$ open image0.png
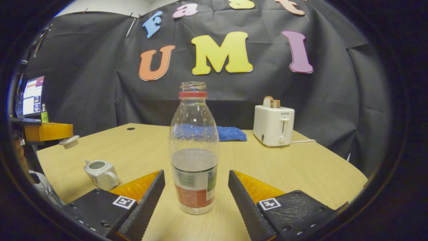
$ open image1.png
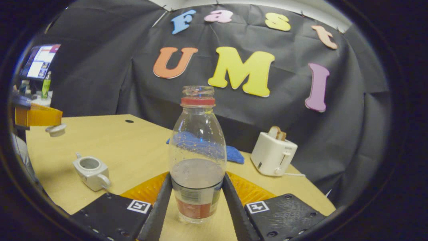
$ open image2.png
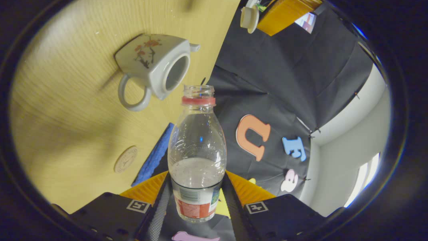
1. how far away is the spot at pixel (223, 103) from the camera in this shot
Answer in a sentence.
The range from the camera to the spot at pixel (223, 103) is 0.969m.
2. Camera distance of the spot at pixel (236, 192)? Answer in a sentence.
The image puts the spot at pixel (236, 192) at a depth of 0.096m.
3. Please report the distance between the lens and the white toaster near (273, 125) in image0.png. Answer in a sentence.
The white toaster near (273, 125) in image0.png sits 0.453m from the camera.
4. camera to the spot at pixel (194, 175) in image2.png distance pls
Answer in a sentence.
The camera sees the spot at pixel (194, 175) in image2.png at a depth of 0.107m.
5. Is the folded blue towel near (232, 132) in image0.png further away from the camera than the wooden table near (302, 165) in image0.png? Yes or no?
yes
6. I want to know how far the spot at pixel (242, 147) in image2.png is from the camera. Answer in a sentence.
The camera is separated from the spot at pixel (242, 147) in image2.png by 0.876m.
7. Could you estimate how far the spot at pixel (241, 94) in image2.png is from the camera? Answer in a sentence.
The spot at pixel (241, 94) in image2.png sits 1.097m from the camera.
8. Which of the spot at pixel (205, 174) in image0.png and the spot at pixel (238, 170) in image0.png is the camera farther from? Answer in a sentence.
Comparing how far the spot at pixel (205, 174) in image0.png and the spot at pixel (238, 170) in image0.png are from the camera, the farther is the spot at pixel (238, 170) in image0.png.
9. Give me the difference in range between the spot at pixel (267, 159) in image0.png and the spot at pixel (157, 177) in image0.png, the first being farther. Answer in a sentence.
The additional distance from the camera to the spot at pixel (267, 159) in image0.png, beyond the spot at pixel (157, 177) in image0.png, is 0.260m.
